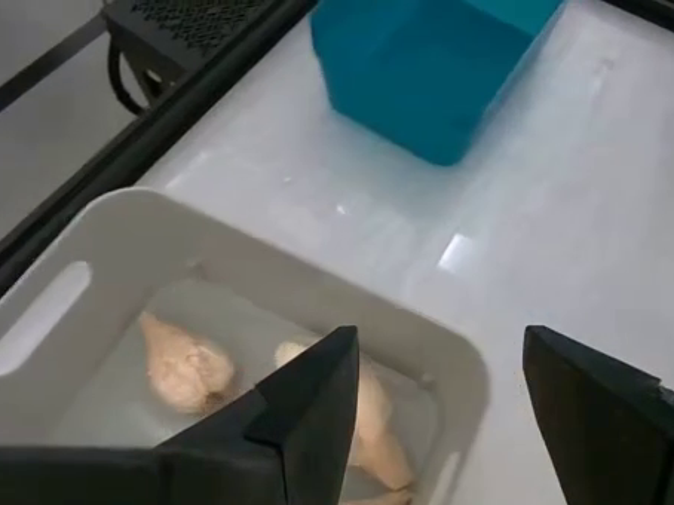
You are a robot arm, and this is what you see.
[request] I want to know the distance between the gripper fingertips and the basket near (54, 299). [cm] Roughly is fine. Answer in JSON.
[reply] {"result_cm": 19}
